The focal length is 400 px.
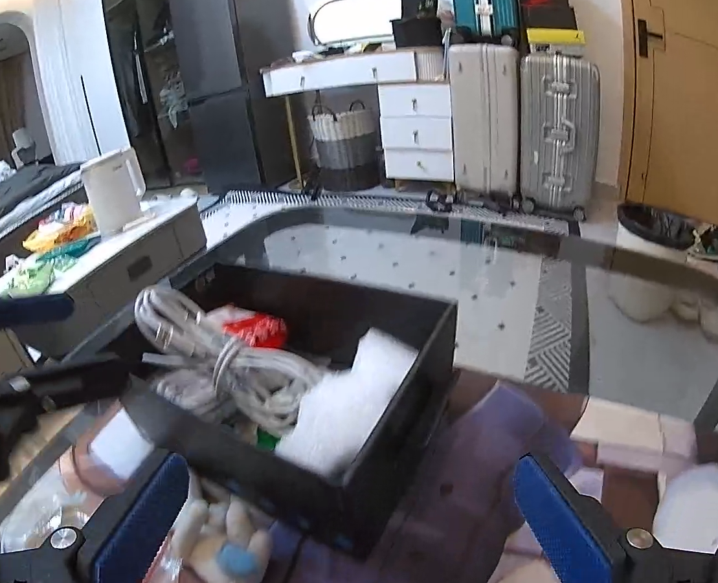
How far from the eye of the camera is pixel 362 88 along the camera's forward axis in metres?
2.141

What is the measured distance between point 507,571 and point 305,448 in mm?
113

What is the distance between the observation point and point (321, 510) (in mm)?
137

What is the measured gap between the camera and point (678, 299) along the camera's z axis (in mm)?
331

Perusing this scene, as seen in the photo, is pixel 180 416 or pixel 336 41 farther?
pixel 336 41

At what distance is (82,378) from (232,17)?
89.72 inches

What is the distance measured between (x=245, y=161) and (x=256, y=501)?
228.2 centimetres

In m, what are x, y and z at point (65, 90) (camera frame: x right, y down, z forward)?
(-2.390, -1.793, 2.319)

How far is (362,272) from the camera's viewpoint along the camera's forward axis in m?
0.438

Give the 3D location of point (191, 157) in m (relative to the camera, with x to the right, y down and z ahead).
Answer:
(-1.141, -0.958, 2.473)

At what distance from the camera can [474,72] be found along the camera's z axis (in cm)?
147.1

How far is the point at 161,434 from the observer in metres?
0.194

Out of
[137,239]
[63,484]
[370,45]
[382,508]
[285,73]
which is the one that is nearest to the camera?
[382,508]

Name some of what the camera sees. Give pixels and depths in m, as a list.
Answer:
- red packet (255, 327): 0.244 m
- black open box (398, 401): 0.148 m
- kettle (112, 195): 0.929 m
- small plush toy (224, 544): 0.139 m

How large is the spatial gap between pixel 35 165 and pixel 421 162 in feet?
6.901

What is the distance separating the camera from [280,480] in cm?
13.8

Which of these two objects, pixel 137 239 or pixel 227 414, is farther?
pixel 137 239

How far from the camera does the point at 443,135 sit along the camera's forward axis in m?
1.708
